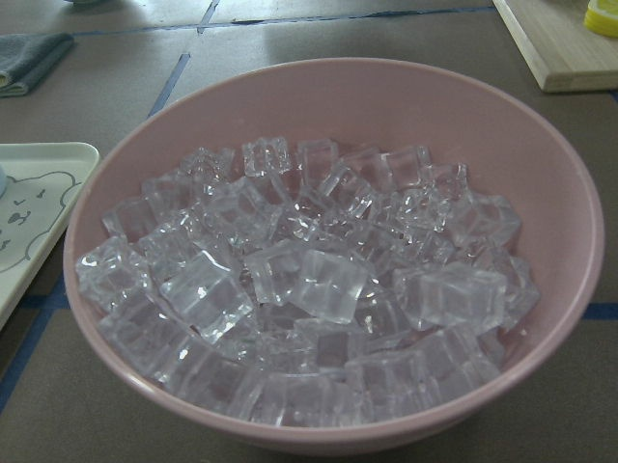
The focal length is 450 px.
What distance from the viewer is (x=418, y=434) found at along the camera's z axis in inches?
4.80

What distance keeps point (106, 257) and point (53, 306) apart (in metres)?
0.140

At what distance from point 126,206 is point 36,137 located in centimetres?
27.3

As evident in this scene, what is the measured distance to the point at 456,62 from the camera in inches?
16.76

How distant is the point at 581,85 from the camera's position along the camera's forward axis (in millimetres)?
369

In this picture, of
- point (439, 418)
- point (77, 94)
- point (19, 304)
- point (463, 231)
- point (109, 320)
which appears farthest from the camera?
point (77, 94)

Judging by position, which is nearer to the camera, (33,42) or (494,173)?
(494,173)

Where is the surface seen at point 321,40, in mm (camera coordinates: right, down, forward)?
(12, -209, 483)

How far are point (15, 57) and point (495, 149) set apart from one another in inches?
20.31

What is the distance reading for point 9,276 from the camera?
288 millimetres

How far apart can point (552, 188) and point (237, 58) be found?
374 millimetres

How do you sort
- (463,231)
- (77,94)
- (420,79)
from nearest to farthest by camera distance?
(463,231)
(420,79)
(77,94)

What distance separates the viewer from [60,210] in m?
0.329

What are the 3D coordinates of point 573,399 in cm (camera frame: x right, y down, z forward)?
(12.2, 7.7, 20.6)

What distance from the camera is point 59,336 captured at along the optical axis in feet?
0.840

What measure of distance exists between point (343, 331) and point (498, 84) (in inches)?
12.57

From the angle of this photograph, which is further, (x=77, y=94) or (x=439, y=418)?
(x=77, y=94)

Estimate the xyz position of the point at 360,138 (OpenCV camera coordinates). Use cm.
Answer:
(3.0, -5.6, 26.3)

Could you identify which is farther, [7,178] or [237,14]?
[237,14]

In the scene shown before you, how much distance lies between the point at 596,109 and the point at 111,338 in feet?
1.258

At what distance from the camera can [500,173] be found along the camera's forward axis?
0.715 feet

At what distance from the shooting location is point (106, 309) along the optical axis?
154 millimetres

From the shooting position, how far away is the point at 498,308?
16.5cm
